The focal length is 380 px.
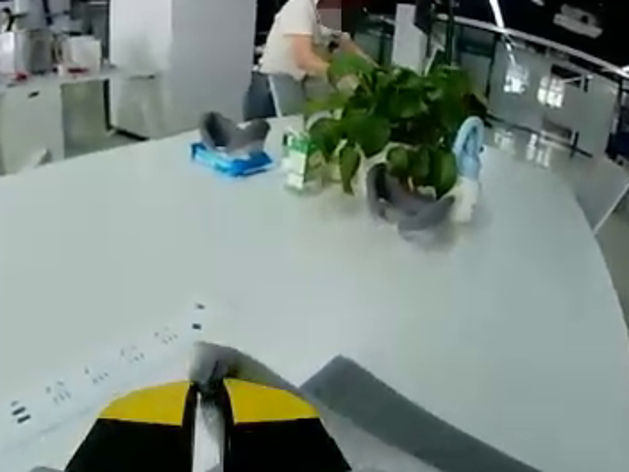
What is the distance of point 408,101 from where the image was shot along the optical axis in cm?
63.8

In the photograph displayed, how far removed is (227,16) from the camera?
121.21 inches

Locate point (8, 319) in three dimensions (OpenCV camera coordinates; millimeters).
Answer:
(-320, 99, 302)

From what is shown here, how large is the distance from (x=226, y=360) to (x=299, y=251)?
43.4 centimetres

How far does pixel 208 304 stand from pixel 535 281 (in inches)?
21.55

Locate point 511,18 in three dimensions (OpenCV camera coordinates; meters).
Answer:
(3.587, -3.410, 4.984)

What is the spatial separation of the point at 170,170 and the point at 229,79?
3.01m

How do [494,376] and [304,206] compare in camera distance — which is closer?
[494,376]

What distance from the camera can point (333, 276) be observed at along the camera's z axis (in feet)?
1.67

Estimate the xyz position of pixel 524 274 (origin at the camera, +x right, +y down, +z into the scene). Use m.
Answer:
(0.385, 0.073, 0.607)

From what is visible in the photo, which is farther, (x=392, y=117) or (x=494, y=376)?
(x=392, y=117)

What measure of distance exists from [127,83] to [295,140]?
327.0cm

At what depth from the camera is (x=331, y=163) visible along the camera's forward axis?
2.380 feet

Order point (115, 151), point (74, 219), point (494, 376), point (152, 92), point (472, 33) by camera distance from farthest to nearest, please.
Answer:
point (472, 33) → point (152, 92) → point (115, 151) → point (74, 219) → point (494, 376)

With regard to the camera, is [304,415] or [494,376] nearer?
[304,415]

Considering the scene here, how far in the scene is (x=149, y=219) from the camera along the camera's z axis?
554 mm

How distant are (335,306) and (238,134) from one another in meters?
0.46

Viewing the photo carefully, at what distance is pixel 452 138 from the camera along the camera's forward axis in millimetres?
668

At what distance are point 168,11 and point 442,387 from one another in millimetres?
3281

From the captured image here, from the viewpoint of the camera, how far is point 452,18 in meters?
1.67

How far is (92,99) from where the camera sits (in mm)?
3915

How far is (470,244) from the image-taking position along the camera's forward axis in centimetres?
67.6

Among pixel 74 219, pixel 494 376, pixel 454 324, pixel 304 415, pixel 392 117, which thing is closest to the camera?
pixel 304 415
